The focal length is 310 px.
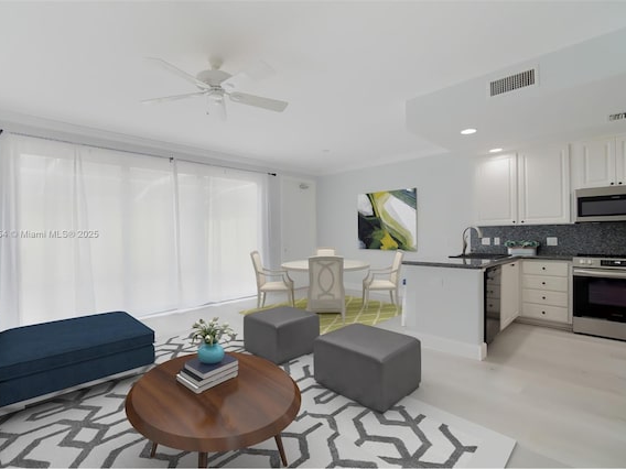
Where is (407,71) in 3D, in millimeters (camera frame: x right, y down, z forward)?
(802, -1398, 2639)

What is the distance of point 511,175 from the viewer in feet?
14.0

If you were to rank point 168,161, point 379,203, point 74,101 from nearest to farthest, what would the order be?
point 74,101, point 168,161, point 379,203

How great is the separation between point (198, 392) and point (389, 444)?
1.12 metres

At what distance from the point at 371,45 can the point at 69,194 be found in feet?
12.9

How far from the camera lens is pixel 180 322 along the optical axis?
418 centimetres

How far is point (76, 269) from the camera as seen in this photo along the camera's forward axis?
3.83m

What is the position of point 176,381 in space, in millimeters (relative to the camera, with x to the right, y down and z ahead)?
(-808, 872, 1813)

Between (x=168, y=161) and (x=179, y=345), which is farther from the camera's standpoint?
(x=168, y=161)

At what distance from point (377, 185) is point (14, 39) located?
5159 mm

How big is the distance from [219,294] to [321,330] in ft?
7.55

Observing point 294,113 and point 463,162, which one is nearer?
point 294,113

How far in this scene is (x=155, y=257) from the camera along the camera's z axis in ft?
15.0

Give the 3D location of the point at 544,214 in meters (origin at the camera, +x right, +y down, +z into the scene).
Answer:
(3.01, -0.26, 4.03)

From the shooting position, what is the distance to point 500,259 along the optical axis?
3.60 metres

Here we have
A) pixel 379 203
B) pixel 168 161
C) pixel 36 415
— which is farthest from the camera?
pixel 379 203

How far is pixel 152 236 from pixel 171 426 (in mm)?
3671

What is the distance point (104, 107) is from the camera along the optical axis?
3318 mm

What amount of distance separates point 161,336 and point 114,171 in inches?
92.6

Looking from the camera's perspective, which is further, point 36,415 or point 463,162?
point 463,162

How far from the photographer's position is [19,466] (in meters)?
1.61

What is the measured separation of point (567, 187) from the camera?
3.88 meters

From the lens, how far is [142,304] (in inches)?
175
